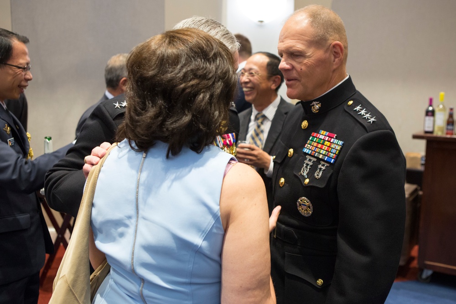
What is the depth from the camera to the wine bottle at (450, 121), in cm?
366.4
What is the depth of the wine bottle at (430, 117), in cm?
356.0
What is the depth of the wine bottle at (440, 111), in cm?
362.1
